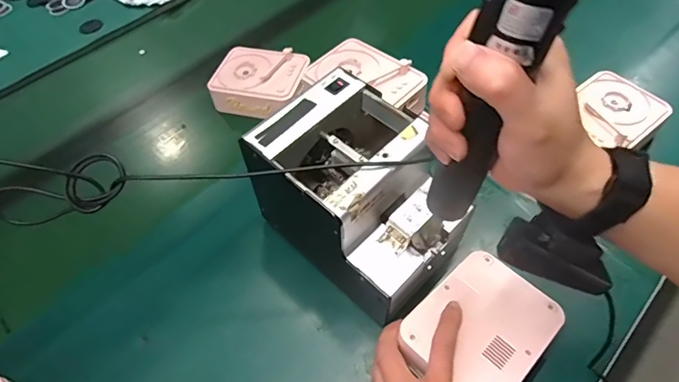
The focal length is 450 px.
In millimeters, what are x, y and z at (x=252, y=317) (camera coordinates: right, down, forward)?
(-88, 128, 452)

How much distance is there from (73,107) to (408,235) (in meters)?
0.684

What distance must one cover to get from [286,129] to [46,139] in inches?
22.97

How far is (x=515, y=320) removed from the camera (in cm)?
38.7

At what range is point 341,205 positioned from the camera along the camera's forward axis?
1.147 ft

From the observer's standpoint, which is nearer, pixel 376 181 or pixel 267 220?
pixel 376 181

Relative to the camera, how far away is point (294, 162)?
16.13 inches

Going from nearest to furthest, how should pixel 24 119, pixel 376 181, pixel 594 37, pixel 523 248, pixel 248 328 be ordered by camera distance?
1. pixel 523 248
2. pixel 376 181
3. pixel 248 328
4. pixel 24 119
5. pixel 594 37

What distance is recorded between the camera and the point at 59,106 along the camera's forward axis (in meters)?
0.770

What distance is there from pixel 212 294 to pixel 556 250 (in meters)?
0.330

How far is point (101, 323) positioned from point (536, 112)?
450 mm

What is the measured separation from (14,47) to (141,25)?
0.686ft

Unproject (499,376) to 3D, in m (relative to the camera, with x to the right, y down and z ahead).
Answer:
(0.127, 0.148, 0.357)

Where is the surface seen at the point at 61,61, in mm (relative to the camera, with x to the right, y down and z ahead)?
(-471, -220, 760)

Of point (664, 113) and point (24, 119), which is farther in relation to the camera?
point (24, 119)

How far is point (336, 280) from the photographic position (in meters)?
0.473

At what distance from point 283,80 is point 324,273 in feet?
0.919

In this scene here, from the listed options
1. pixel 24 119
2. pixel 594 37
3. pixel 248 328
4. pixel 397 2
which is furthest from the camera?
pixel 397 2

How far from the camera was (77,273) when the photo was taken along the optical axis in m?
0.515

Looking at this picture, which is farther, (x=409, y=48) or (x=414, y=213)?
(x=409, y=48)

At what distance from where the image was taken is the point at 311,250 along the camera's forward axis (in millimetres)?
485

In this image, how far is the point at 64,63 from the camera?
763 millimetres

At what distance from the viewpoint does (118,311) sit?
46.6cm
